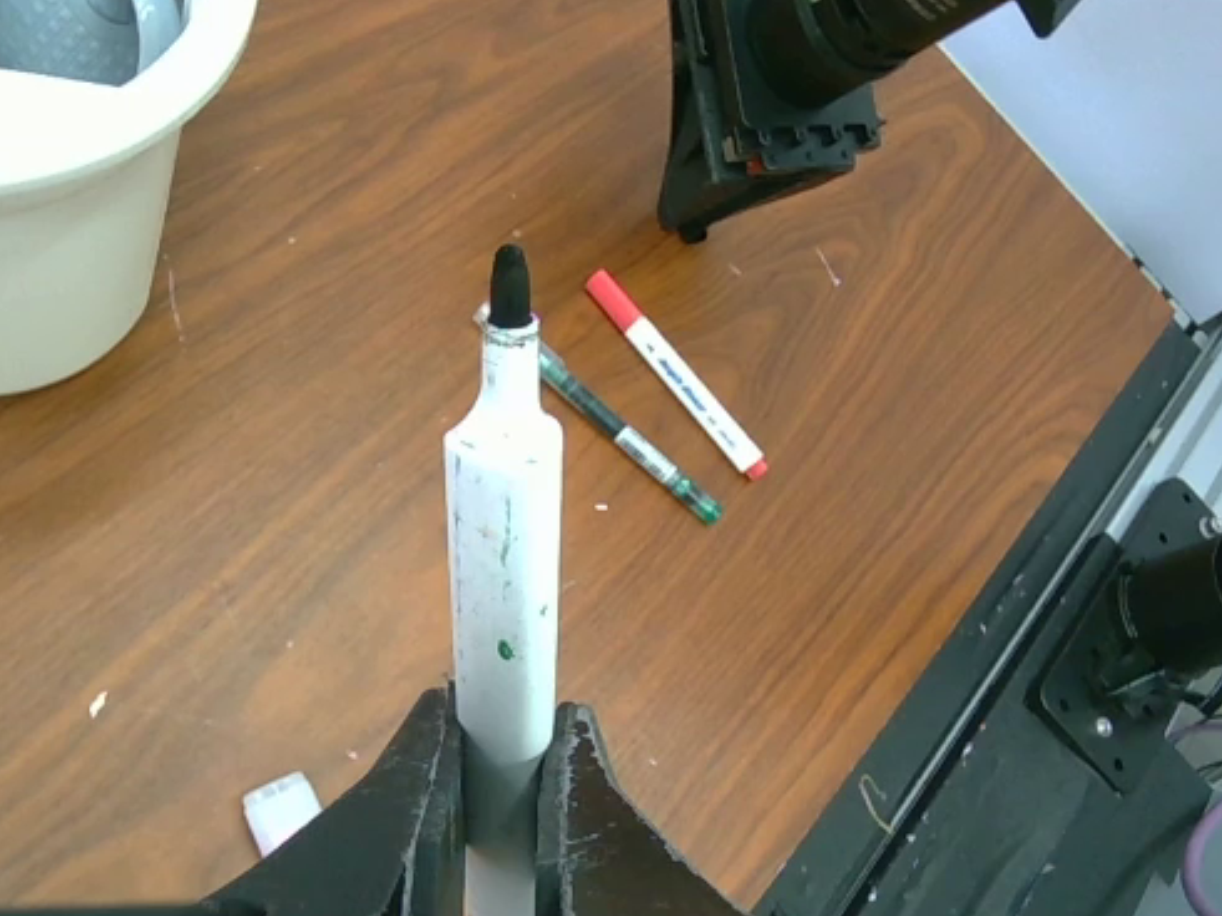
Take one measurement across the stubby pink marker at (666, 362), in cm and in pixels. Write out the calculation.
True span ≈ 12.2 cm
Opposite edges: (592, 275), (762, 474)
Apparent span = √((762 - 592)² + (474 - 275)²) = 262 px
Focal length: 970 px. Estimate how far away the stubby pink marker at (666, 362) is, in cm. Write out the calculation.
Distance from the camera = focal length · true span / apparent span = 970 · 12.2 / 262 = 45.2 cm
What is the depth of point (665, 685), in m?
0.408
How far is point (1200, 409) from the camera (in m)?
0.609
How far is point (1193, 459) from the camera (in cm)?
58.9
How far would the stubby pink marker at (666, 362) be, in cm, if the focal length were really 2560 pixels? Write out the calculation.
Distance from the camera = focal length · true span / apparent span = 2560 · 12.2 / 262 = 119.2 cm
